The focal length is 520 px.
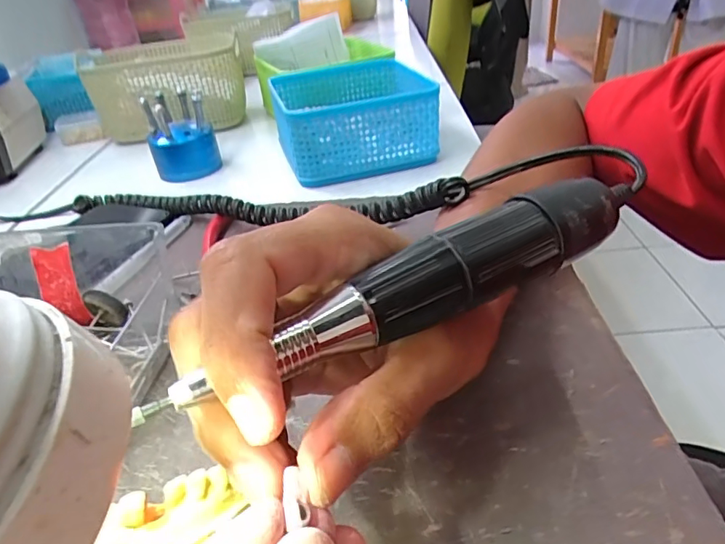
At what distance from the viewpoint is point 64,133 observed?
57.7cm

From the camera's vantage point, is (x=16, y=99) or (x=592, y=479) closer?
(x=592, y=479)

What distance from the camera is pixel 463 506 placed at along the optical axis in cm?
18.6

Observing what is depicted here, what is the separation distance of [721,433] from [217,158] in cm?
136.0

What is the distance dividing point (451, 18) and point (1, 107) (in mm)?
670

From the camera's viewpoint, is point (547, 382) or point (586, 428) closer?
point (586, 428)

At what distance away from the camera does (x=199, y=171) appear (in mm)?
467

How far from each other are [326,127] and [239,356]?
1.049 ft

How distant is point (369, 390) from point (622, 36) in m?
1.842

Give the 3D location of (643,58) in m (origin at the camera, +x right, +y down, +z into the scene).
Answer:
(0.896, -0.680, 1.650)

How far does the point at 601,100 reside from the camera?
332 millimetres

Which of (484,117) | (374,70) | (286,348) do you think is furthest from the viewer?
(484,117)

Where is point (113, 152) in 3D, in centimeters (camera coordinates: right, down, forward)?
(-27.5, -13.2, 57.3)

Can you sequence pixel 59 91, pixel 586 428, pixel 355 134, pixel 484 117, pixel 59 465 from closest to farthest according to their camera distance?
pixel 59 465 < pixel 586 428 < pixel 355 134 < pixel 59 91 < pixel 484 117

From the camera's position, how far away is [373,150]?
42.6cm

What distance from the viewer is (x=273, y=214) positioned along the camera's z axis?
1.183 ft

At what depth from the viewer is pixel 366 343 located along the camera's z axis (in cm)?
14.2

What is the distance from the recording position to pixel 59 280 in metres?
0.260

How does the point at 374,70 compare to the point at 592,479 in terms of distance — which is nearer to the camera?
the point at 592,479

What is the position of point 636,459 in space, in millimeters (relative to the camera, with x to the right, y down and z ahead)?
(103, 70, 195)

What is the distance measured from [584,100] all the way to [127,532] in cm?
34.6

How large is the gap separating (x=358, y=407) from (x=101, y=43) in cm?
98.9

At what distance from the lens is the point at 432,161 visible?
17.50 inches
